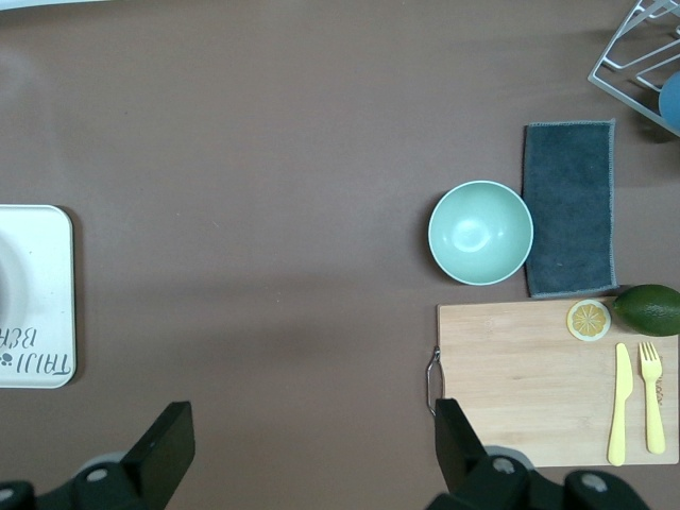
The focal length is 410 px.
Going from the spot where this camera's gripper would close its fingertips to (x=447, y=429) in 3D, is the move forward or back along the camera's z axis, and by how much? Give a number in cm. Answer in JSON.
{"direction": "back", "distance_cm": 3.5}

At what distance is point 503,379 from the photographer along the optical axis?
1.872 feet

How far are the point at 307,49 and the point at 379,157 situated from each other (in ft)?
0.589

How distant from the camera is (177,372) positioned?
594mm

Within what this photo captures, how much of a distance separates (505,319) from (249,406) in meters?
0.384

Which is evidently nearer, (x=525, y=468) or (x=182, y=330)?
(x=525, y=468)

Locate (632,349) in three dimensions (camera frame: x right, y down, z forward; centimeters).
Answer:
(40.2, 12.8, 56.4)

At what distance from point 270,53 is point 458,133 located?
0.282 m

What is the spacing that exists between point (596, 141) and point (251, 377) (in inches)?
22.96

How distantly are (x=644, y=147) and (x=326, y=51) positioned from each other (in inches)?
17.97

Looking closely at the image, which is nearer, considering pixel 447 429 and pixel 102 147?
pixel 447 429

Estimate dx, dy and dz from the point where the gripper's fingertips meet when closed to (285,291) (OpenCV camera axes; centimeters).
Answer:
(-7.0, -1.0, 42.0)

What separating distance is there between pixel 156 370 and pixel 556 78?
698mm

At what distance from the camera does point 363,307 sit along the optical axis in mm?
583

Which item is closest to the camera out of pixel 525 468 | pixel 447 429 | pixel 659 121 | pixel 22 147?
pixel 525 468

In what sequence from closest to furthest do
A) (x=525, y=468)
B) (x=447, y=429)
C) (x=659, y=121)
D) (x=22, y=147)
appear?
(x=525, y=468)
(x=447, y=429)
(x=659, y=121)
(x=22, y=147)

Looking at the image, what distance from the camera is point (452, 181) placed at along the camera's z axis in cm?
57.0

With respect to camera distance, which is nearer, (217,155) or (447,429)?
(447,429)

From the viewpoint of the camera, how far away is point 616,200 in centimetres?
56.5

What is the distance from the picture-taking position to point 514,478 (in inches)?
3.88

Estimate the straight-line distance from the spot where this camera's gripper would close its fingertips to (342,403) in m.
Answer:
0.453

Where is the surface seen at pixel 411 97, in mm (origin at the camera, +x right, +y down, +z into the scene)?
(95, -220, 565)

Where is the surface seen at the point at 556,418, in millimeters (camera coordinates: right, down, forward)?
(299, 226, 570)

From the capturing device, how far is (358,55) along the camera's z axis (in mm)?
563

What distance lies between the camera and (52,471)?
60.7 centimetres

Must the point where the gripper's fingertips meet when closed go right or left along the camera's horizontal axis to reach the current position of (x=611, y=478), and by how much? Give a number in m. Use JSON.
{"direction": "right", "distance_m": 0.073}

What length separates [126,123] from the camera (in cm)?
57.6
